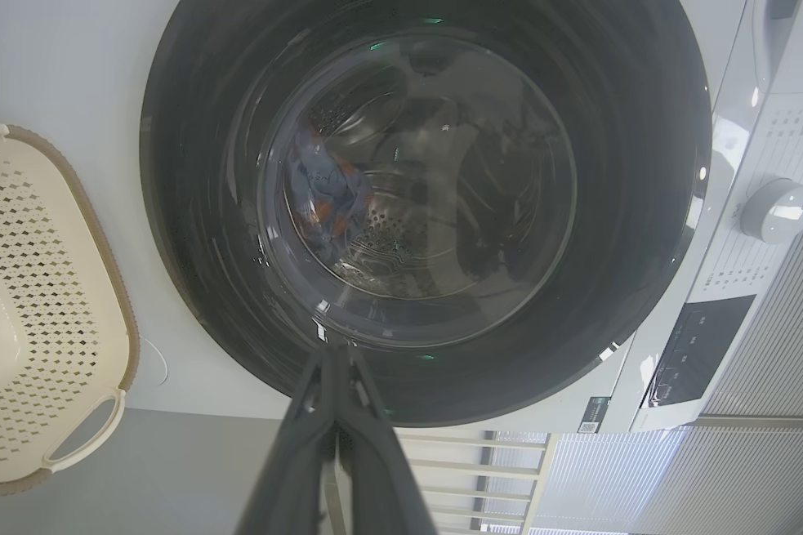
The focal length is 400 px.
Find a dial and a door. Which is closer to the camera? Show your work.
Dial: pixel (776, 211), depth ≈ 31.0 cm
Door: pixel (428, 326), depth ≈ 44.2 cm
Compare the depths: 31.0 < 44.2
Closer: dial
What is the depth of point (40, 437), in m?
0.380
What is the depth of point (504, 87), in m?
0.311
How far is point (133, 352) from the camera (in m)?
0.457
